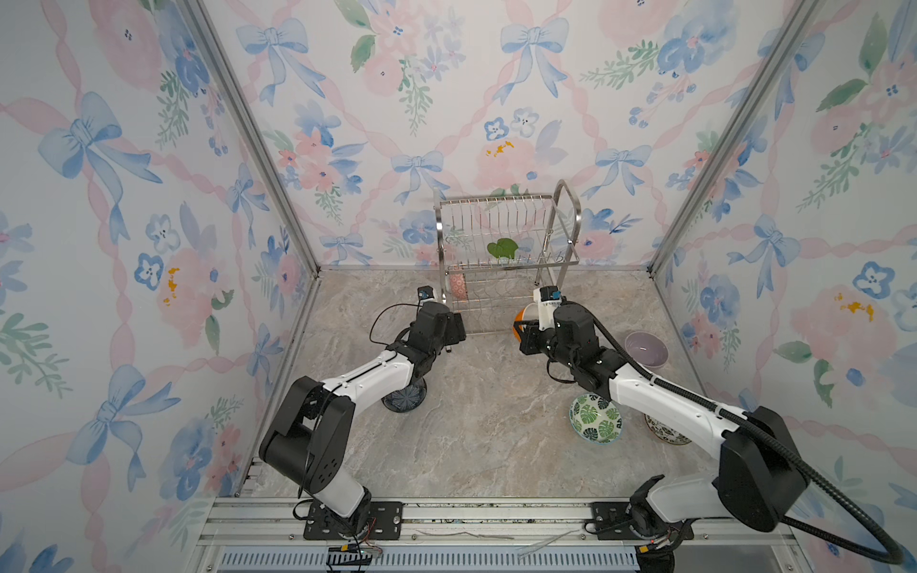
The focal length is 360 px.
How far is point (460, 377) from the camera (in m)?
0.97
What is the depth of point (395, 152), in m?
0.96
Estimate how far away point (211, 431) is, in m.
0.76
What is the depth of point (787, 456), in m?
0.38
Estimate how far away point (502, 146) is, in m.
0.95
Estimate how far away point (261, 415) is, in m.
0.95
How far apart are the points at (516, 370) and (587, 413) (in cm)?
20.8
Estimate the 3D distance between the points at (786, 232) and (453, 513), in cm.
94.7
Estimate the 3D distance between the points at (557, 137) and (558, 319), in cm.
54.9
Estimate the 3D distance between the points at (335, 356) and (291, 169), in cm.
53.5
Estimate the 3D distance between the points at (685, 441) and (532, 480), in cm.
36.6
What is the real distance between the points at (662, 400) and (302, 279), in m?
1.11
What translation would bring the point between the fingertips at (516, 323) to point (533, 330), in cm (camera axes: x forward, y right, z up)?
-10.5, 2.0, -0.8
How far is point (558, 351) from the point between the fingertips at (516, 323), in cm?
16.7
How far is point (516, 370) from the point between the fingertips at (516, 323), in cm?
19.8
